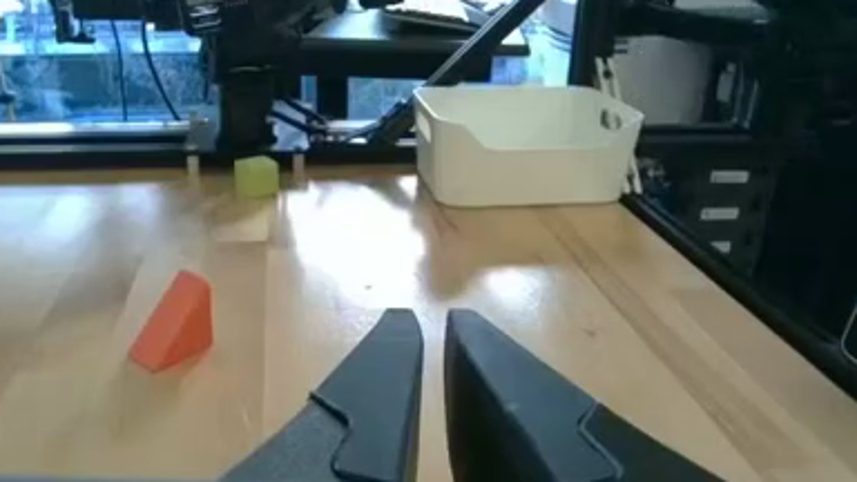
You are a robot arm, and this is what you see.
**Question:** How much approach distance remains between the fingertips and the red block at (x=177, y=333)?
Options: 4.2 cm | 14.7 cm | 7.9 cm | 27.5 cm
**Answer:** 27.5 cm

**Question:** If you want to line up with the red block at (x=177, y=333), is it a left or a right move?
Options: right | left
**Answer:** left

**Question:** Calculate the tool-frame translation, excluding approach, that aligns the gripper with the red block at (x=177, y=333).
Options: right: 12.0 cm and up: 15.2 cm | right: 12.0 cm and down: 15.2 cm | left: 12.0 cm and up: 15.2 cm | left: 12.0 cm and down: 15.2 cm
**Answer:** left: 12.0 cm and down: 15.2 cm

